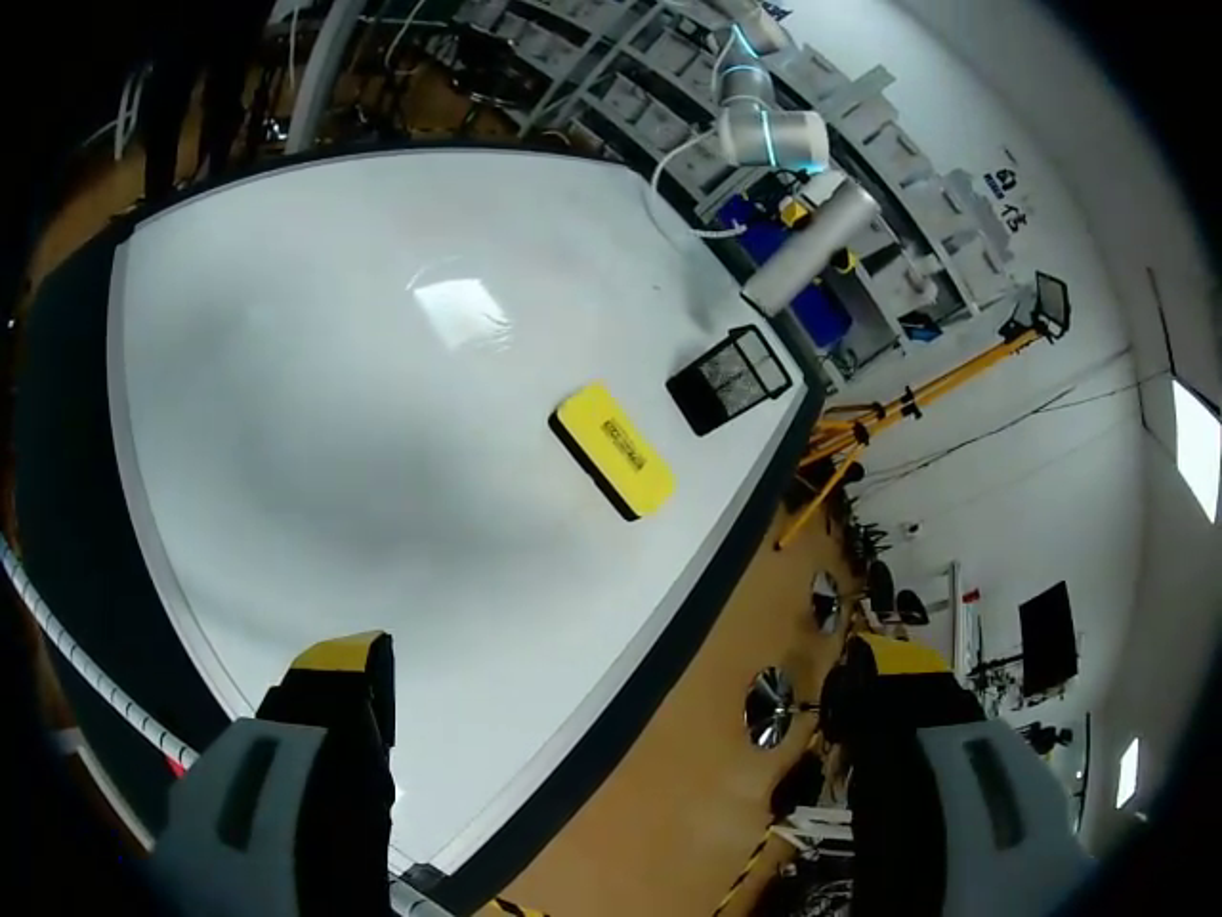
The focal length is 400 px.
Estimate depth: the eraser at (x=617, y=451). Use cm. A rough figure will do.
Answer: About 31 cm.
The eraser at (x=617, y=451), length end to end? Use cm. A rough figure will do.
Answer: 11 cm.
